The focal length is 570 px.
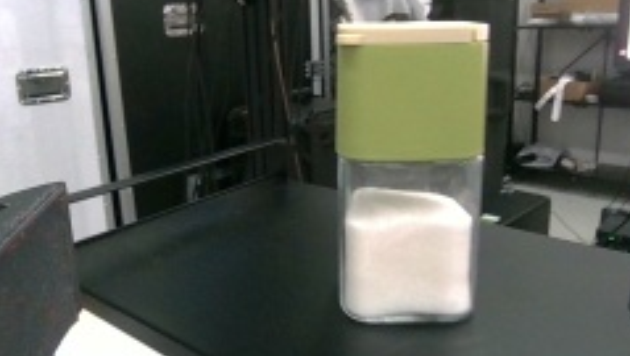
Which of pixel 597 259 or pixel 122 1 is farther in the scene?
pixel 122 1

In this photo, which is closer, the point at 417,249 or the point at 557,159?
the point at 417,249

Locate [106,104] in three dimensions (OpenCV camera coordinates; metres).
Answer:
(-0.689, -0.244, 1.866)

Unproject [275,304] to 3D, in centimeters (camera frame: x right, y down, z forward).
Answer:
(-1.9, 5.9, 26.7)

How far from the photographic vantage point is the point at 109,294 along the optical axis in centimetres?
28.1

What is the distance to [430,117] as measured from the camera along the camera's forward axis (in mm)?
223

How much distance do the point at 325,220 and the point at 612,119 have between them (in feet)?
9.466

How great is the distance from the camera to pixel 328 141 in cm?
203.0

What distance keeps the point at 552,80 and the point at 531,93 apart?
12.0cm

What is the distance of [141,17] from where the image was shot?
6.185ft

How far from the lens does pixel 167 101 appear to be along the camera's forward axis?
2004 millimetres

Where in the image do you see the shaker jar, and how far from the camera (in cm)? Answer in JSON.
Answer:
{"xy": [409, 188], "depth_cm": 23.1}

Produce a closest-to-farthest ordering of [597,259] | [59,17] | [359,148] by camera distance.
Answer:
1. [359,148]
2. [597,259]
3. [59,17]

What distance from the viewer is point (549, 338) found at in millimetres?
235

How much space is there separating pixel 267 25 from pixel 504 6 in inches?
52.85

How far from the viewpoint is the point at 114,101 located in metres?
1.868

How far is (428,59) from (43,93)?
1.752 meters

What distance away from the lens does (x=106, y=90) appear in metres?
1.854
